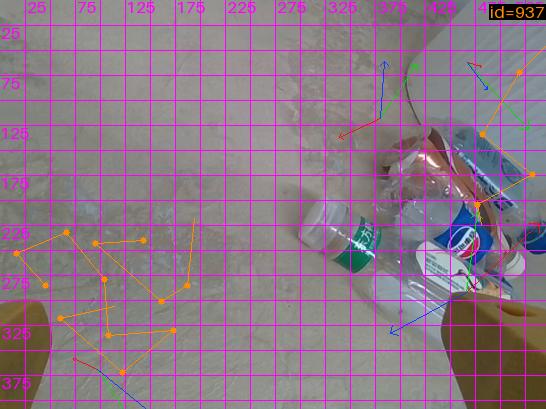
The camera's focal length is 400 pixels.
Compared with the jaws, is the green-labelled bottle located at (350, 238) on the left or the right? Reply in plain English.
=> I'd say right.
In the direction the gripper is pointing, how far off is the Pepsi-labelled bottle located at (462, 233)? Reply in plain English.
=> 183 millimetres along the approach axis.
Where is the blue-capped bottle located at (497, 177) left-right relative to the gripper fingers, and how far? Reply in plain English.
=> 245 millimetres to the right or so.
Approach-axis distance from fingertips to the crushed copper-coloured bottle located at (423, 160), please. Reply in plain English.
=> Close to 237 millimetres.
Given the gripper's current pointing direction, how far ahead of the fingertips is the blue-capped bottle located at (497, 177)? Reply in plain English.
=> 267 millimetres or so.
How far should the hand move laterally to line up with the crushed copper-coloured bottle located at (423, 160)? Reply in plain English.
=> About 154 millimetres to the right.
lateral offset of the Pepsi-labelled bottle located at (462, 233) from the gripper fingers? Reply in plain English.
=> About 170 millimetres to the right.
